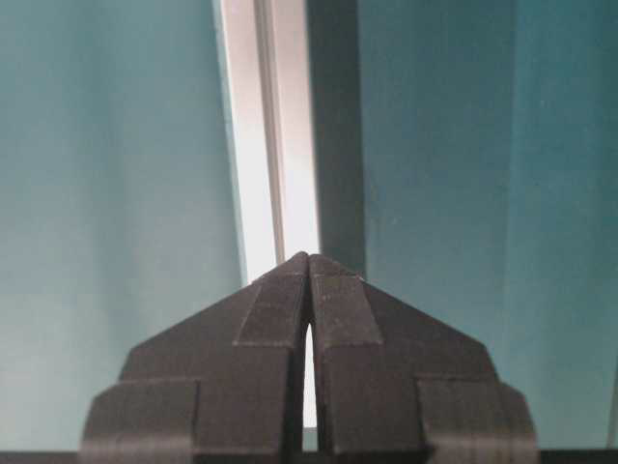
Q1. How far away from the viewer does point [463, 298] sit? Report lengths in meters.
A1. Roughly 0.312 m

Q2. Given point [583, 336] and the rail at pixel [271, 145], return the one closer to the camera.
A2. The rail at pixel [271, 145]

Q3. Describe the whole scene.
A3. A dark gripper with two blocky fingers pressed together reaches up from the bottom of the view. Behind it are smooth blue-green surfaces, lighter on the left and darker on the right. A pale vertical strip with a thin groove down it runs between them.

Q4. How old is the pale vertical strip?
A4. The photo doesn't show how old the strip is, so I can't tell.

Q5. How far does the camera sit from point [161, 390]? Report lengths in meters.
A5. Roughly 0.073 m

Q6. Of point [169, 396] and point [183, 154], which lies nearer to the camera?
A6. Point [169, 396]

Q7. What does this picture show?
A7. It shows a dark two-fingered gripper in front of blue-green panels with a pale, grooved strip running up between them.

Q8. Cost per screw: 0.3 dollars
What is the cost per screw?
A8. Each screw costs 0.3 dollars.

